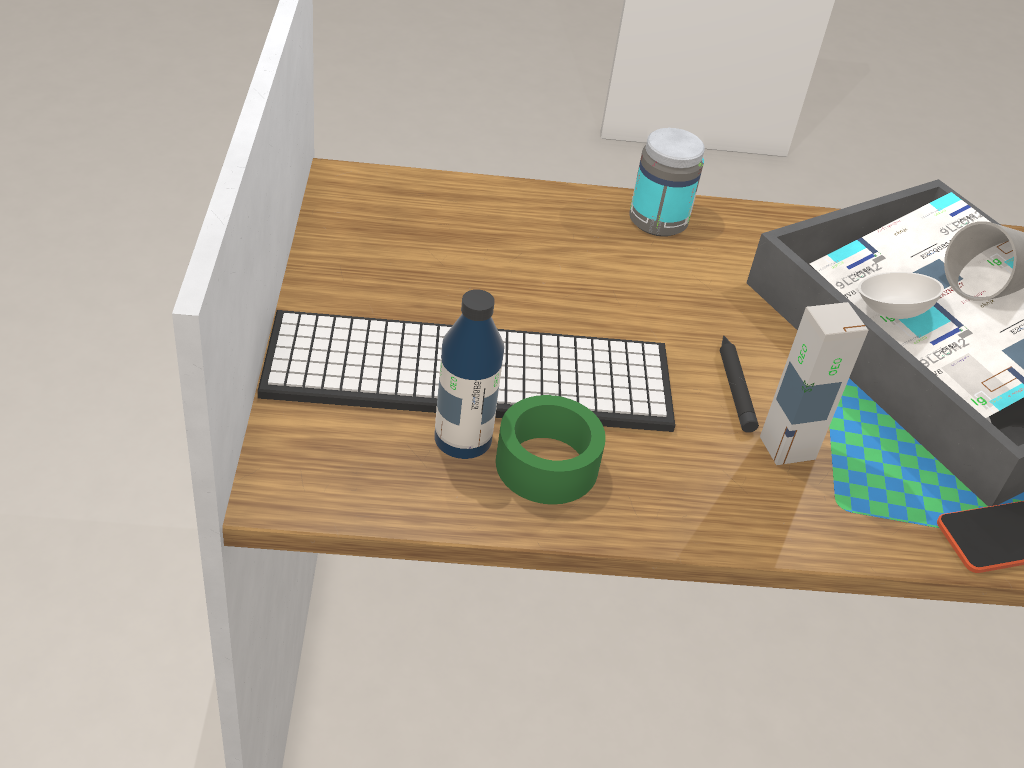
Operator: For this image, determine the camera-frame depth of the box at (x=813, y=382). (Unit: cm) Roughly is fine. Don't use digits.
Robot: one hundred sixteen centimetres
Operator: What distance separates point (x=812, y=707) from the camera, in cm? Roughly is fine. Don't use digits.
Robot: two hundred one centimetres
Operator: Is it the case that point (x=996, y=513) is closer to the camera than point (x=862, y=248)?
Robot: yes
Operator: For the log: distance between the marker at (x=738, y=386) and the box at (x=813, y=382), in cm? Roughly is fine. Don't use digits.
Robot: fourteen centimetres
